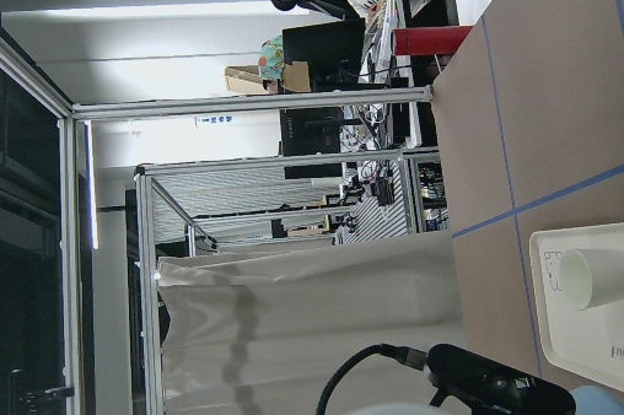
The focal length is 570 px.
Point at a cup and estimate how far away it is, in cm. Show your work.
Position in the image: (596, 276)
Opposite edges: (601, 249), (601, 305)
Size in the image = 305 - 249 = 56 px
Real size ≈ 7.0 cm
Depth = focal length * real size / size in the image = 570 * 7.0 / 56 = 71.2 cm
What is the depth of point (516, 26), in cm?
98.9
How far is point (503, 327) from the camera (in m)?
1.170
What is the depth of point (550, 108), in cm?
89.8
